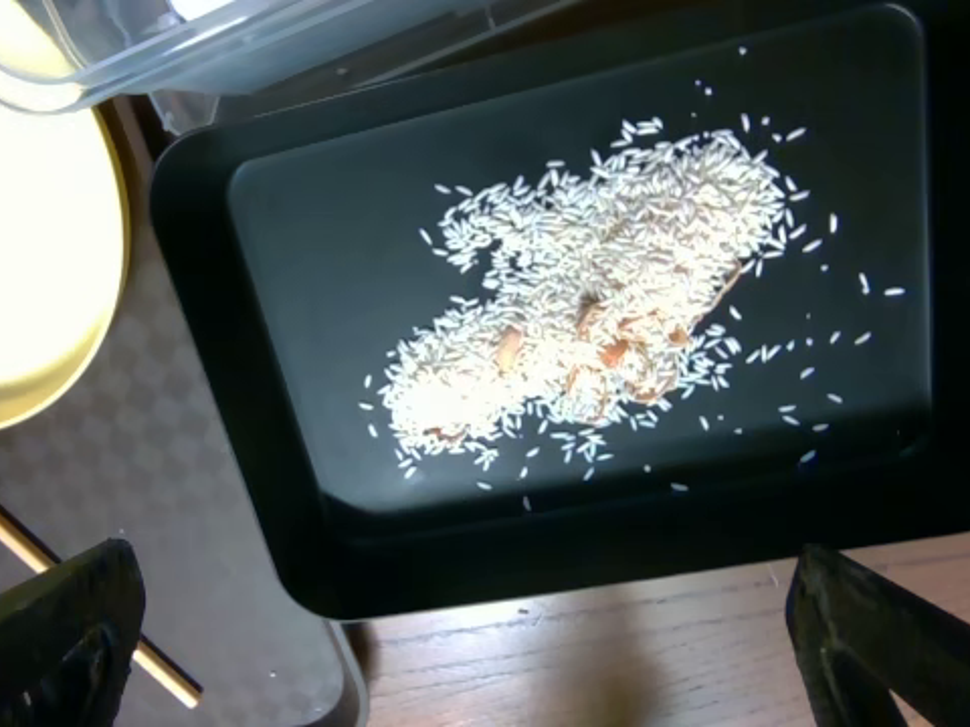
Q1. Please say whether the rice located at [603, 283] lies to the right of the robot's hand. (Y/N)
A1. Y

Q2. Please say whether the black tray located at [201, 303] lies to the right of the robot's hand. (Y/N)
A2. N

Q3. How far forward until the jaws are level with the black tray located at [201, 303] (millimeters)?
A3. 146 mm

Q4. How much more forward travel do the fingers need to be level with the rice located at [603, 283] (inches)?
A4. 6.3 in

